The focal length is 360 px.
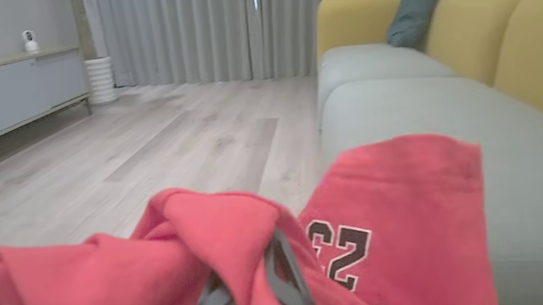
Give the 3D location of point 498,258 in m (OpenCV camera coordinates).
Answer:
(0.289, 0.134, 0.448)

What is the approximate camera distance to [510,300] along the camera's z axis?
43.4 centimetres

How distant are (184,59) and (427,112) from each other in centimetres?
309.0

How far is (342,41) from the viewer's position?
258.7 cm

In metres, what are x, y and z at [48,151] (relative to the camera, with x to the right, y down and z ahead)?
(-1.290, -0.012, 2.004)

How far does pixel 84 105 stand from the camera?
3.014 m

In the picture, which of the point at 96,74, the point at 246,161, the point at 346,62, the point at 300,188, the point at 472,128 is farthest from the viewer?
the point at 96,74

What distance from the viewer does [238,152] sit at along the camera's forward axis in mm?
1802

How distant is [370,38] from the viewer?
2520 millimetres

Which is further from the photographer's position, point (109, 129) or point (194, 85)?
point (194, 85)

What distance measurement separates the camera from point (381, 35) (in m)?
2.495

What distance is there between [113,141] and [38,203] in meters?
0.749

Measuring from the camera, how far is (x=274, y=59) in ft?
11.807

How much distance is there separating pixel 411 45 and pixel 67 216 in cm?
198.3

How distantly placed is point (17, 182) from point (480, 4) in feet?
7.090

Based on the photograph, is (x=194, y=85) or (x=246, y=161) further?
(x=194, y=85)

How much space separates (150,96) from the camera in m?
3.238

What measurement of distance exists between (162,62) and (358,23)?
6.618 ft

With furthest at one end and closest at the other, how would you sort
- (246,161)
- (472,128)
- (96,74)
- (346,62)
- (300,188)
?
1. (96,74)
2. (346,62)
3. (246,161)
4. (300,188)
5. (472,128)

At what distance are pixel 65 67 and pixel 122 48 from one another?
4.148ft

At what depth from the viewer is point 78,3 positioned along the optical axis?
2929 mm

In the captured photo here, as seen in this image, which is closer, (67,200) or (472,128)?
(472,128)

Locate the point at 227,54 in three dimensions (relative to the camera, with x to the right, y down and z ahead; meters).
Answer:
(-0.427, -0.935, 3.606)
